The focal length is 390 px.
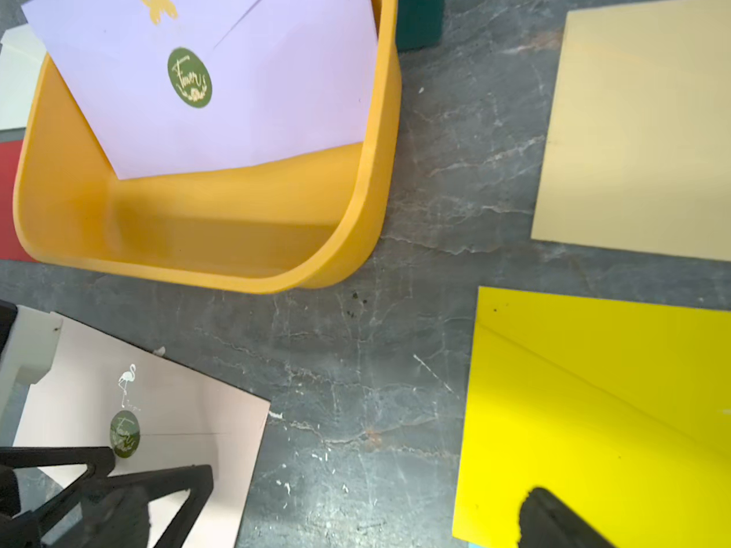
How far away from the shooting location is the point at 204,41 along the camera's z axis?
0.214 meters

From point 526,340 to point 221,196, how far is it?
20.4 centimetres

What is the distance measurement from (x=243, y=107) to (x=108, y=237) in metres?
0.151

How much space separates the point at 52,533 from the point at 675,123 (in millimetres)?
390

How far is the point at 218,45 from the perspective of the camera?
213 millimetres

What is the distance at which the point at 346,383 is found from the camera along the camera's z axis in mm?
212

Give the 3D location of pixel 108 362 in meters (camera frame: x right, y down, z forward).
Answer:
(-0.192, 0.061, 0.271)

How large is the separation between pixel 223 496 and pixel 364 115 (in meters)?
0.223

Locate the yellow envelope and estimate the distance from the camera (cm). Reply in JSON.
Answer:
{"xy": [659, 422], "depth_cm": 16.8}

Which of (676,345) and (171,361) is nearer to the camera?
(676,345)

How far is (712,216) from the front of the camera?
0.175m

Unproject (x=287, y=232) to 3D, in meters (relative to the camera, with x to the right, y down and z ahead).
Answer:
(-0.050, -0.024, 0.239)

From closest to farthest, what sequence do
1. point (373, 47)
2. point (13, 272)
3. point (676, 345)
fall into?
1. point (676, 345)
2. point (373, 47)
3. point (13, 272)

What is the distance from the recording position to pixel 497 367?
0.190m

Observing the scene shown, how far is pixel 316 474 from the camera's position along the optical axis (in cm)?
20.9

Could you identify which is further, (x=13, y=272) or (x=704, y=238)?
(x=13, y=272)

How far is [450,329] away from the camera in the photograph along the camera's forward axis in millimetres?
200

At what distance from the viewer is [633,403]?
17.2 cm
